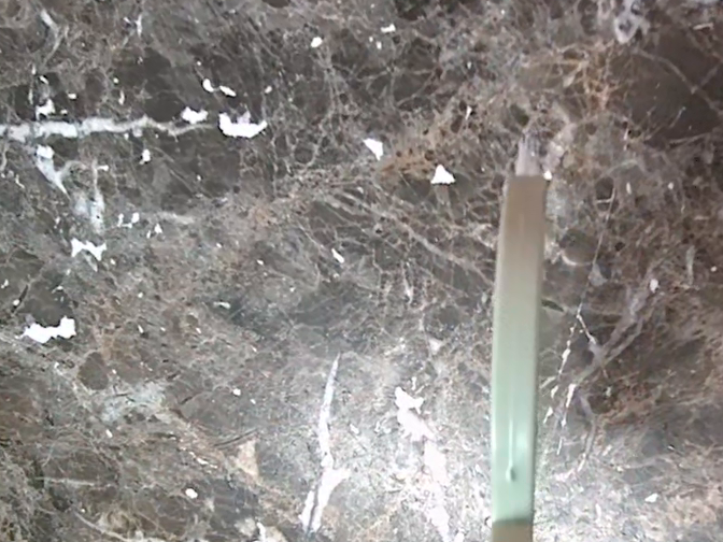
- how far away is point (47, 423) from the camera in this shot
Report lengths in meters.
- 0.37 meters
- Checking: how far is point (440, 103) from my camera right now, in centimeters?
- 27 centimeters
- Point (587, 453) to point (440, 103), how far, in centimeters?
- 13 centimeters
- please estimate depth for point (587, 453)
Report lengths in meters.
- 0.24 meters
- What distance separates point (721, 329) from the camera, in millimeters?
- 219 millimeters
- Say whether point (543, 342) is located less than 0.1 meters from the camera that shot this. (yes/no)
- No
